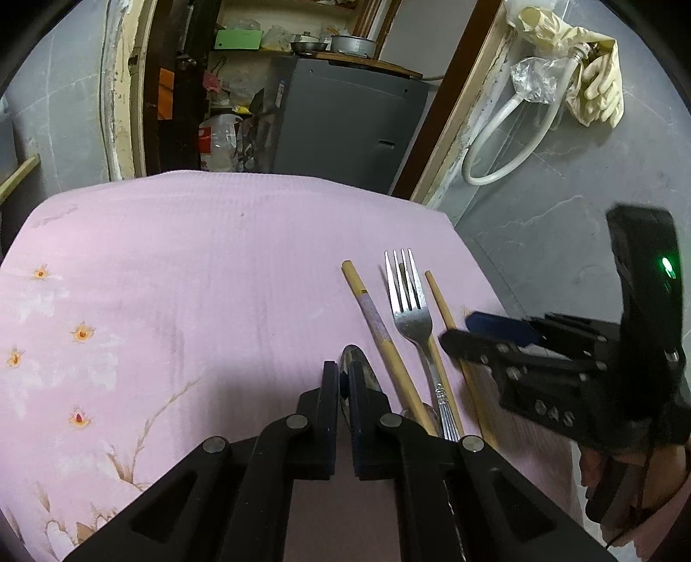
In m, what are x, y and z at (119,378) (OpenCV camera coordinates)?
(-0.110, 0.038, 0.093)

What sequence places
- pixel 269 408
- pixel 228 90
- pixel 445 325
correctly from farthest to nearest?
pixel 228 90, pixel 445 325, pixel 269 408

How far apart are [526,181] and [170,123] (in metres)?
1.37

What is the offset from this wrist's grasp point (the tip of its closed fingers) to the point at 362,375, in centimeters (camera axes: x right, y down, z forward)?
(0.9, -0.4, -2.5)

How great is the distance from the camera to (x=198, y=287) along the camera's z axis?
13.7 centimetres

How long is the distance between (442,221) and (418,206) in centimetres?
3.1

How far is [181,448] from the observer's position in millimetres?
88

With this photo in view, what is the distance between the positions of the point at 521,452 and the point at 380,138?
974 millimetres

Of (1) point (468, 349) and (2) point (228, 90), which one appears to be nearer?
(1) point (468, 349)

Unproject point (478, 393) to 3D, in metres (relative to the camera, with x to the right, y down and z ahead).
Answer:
(0.089, 0.060, 0.150)

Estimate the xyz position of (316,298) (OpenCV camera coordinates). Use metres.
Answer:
(-0.015, -0.002, 0.159)

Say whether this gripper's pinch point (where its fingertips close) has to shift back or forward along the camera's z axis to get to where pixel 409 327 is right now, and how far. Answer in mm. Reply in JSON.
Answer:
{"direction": "forward", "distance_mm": 34}

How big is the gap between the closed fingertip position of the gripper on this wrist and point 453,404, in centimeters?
7.2

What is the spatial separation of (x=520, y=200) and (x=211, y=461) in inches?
27.02

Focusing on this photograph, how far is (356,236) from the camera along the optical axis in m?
0.20

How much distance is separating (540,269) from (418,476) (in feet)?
1.96

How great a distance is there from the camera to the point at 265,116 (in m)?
0.87

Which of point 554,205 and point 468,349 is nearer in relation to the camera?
point 468,349

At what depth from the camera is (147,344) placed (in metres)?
0.11

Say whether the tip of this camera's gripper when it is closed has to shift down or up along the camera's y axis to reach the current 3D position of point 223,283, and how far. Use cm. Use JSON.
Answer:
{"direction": "up", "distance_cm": 4.5}

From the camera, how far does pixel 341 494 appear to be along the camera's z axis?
0.320 feet

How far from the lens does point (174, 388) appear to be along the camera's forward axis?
0.10 metres

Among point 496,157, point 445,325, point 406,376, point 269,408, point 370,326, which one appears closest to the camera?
point 269,408

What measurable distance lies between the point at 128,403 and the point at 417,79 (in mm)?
1065

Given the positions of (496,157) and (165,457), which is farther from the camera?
(496,157)

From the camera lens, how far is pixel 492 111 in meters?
0.42

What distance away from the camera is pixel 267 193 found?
0.20 metres
